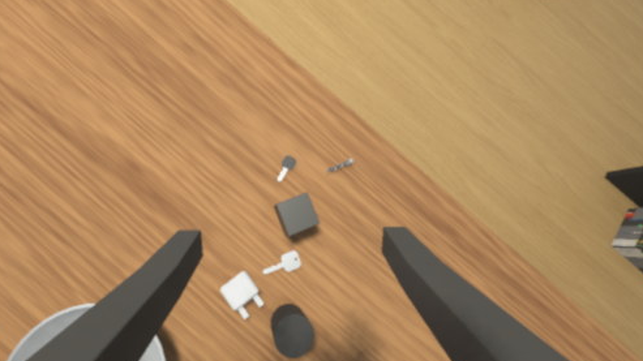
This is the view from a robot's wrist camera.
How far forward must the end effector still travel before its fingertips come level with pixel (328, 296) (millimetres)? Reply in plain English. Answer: Measured along the approach axis, the fingertips are short of pixel (328, 296) by 237 mm.
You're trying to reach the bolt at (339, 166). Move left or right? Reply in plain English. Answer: In the photo, the bolt at (339, 166) is found to the right of the gripper.
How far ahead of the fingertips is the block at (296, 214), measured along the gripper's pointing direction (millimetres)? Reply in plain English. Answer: Ignoring sideways offset, the block at (296, 214) is ahead of the fingertips along the gripper's pointing direction by 239 mm.
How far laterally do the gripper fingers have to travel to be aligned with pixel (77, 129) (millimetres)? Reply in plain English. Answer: The TCP must translate sideways to align with pixel (77, 129), by 275 mm left.
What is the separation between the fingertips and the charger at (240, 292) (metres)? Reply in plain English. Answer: Right now, the charger at (240, 292) is 0.282 m from the gripper tips.
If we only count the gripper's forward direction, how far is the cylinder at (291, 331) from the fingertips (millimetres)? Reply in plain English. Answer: Only counting the approach direction, the cylinder at (291, 331) is forward of the fingertip plane by 171 mm.
